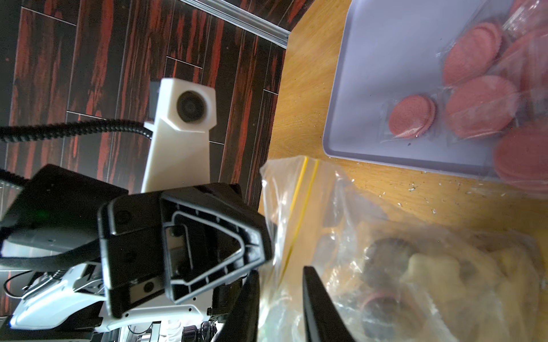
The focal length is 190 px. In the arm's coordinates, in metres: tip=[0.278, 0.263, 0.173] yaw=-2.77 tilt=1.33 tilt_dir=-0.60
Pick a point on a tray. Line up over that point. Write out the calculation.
Tray: at (396, 32)
Where the gripper would land: (469, 278)
Offset right in the picture ≈ 0.025 m (as if seen from straight overhead; perspective puts the point's pixel left of the landing spot)
Offset up in the picture ≈ 0.266 m
Picture right, in the arm's axes = (cos(yaw), sin(yaw)) = (cos(-2.77), sin(-2.77)) = (-0.932, -0.363)
Picture up, in the arm's axes = (-sin(yaw), cos(yaw)) = (0.363, -0.932)
Move = offset right * picture right + offset up * picture up = 0.025 * (-0.932, -0.363) + 0.266 * (0.363, -0.932) = (0.073, -0.257) m
New position = tip + move = (0.278, 0.263) + (0.073, -0.257) = (0.351, 0.006) m
Length of the move = sqrt(0.073^2 + (-0.257)^2) = 0.267 m
Already lined up (within 0.02 m)? 0.267 >= 0.02, so no
